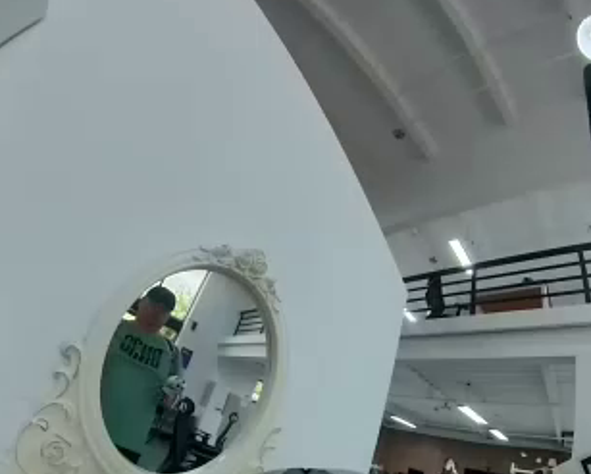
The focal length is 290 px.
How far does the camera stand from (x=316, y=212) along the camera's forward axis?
1.112 m

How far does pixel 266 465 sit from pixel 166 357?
41.0 centimetres

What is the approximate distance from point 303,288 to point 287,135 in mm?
585

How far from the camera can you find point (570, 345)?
6.280 feet

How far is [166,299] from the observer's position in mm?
684

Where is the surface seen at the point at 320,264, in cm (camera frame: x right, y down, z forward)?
(8.9, 9.7, 103.8)

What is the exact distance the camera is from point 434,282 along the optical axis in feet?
12.545

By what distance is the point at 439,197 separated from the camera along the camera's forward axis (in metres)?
5.243

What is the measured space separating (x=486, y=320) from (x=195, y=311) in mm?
3204

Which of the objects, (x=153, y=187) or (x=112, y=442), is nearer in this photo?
(x=112, y=442)

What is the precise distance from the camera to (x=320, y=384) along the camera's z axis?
2.841ft

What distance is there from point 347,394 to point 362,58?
480.6 centimetres

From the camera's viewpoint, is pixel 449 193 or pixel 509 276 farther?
pixel 449 193

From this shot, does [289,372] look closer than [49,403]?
No

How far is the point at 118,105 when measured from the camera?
737 millimetres

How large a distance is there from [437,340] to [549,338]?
50.86 inches

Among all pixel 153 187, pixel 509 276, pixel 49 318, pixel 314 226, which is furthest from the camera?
pixel 509 276

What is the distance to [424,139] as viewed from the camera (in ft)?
15.934

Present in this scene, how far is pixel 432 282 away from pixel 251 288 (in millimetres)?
3704

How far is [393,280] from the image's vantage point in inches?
55.25

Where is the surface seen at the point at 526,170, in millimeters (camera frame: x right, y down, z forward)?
(3814, -1361, 4258)

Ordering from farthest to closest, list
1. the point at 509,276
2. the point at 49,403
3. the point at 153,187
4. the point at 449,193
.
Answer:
the point at 449,193 > the point at 509,276 > the point at 153,187 > the point at 49,403

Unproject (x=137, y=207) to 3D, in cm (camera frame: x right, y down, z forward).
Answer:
(-38.2, -8.7, 69.2)
